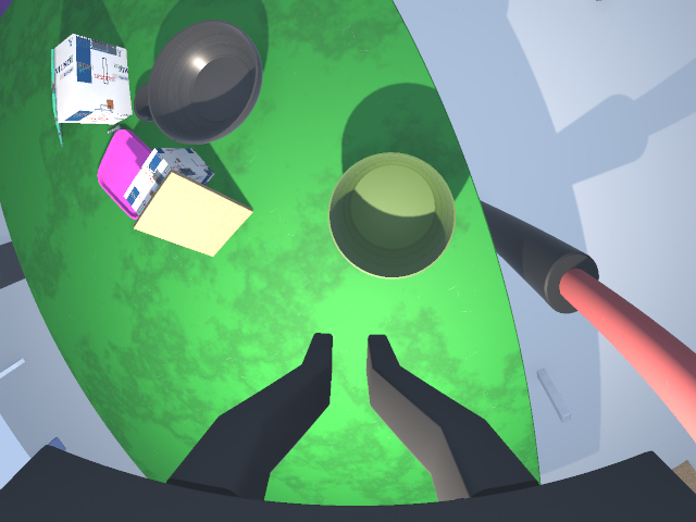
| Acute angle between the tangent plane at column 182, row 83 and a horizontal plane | 47° |
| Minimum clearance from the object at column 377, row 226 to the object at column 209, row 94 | 5.5 inches |
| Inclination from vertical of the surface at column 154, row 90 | 10° |
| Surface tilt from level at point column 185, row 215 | 50° |
